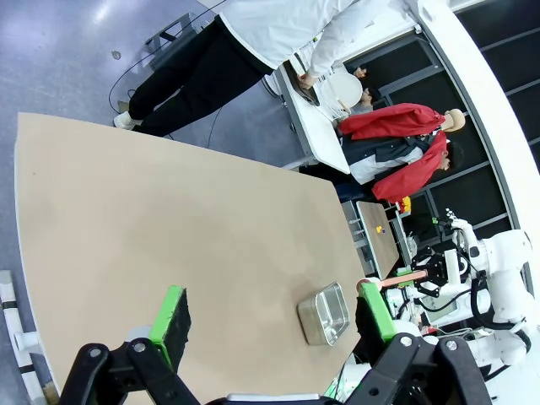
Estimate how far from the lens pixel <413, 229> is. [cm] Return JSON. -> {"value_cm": 413.9}
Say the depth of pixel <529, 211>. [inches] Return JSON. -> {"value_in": 121.3}
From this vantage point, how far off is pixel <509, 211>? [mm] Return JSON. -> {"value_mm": 3333}
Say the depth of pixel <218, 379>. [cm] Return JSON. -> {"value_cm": 40.4}
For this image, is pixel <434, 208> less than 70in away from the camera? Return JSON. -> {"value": false}
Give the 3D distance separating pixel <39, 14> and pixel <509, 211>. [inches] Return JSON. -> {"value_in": 207.3}
